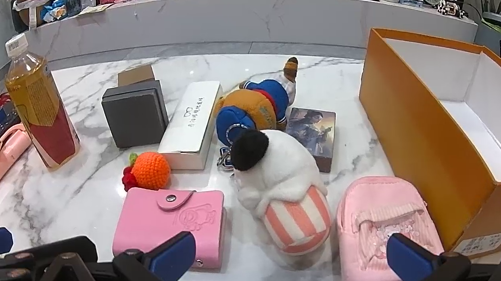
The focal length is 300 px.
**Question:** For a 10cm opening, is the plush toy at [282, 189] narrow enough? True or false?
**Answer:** True

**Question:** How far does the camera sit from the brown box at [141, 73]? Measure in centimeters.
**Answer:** 39.5cm

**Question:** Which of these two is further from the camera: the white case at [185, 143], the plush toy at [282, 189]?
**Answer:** The white case

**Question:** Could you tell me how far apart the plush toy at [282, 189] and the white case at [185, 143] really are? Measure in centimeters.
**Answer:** 14.2cm

